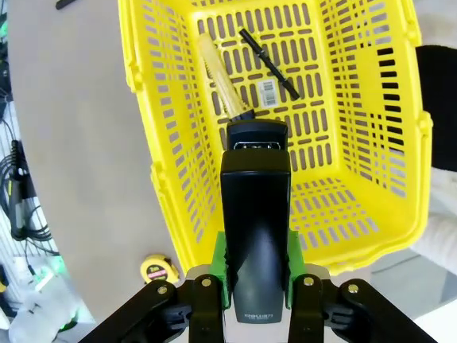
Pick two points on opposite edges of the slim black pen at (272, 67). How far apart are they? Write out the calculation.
Physical span ≈ 10.6 cm
Opposite edges: (241, 29), (297, 98)
Apparent span = sqrt((297 - 241)^2 + (98 - 29)^2) = 89 px
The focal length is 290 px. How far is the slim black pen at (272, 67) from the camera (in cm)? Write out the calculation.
Depth = focal length * physical span / apparent span = 290 * 10.6 / 89 = 34.5 cm
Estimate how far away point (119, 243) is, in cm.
40.5
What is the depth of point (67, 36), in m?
0.327
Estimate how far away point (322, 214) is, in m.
0.283
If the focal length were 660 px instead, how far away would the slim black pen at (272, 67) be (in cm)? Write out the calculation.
Depth = focal length * physical span / apparent span = 660 * 10.6 / 89 = 78.6 cm
